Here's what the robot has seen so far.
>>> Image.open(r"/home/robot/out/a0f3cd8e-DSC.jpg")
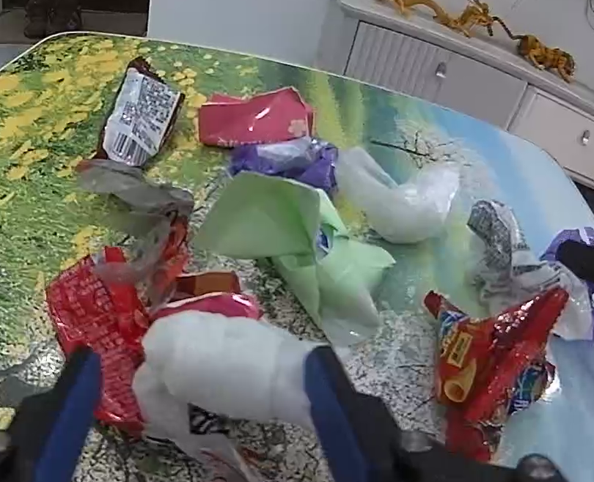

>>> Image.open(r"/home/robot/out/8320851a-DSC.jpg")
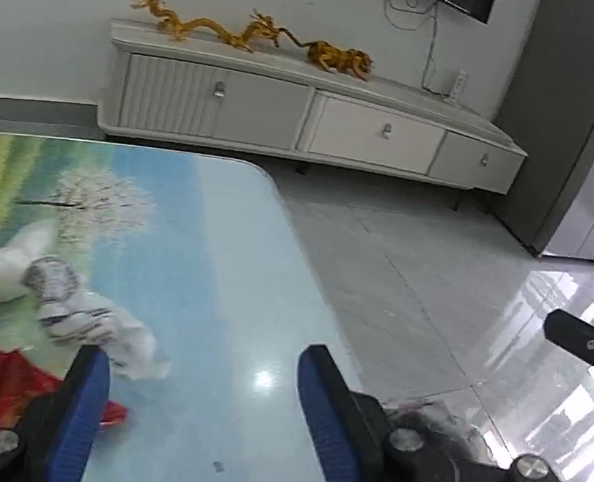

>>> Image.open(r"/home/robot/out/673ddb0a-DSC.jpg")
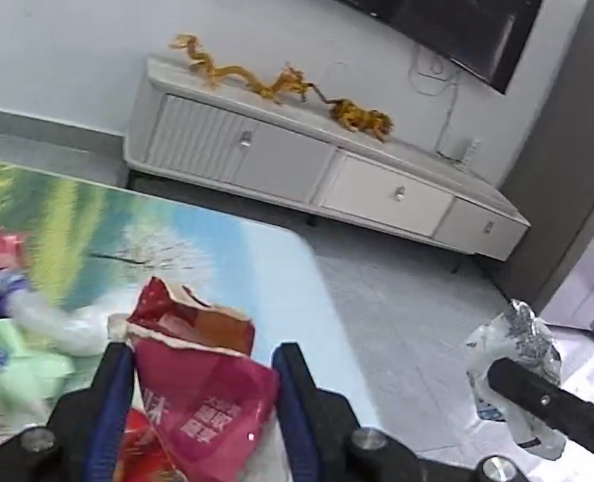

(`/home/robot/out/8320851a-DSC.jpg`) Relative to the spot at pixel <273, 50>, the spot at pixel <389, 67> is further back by 29.0 cm.
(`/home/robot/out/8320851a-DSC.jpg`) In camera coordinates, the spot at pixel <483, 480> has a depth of 7.6 cm.
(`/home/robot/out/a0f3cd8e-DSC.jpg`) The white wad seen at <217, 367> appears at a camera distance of 11.9 cm.
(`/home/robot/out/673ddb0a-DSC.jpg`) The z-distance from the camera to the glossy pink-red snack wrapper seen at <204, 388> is 10.8 cm.
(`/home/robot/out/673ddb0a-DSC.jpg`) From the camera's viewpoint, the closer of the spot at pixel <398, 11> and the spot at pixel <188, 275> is the spot at pixel <188, 275>.
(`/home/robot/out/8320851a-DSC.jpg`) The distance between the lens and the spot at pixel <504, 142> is 184.4 cm.
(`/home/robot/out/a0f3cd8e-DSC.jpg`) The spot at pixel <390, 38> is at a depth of 113.8 cm.
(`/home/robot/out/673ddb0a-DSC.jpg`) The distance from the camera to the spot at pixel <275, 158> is 140.8 cm.
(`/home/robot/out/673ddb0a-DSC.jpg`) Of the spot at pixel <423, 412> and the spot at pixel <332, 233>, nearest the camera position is the spot at pixel <423, 412>.
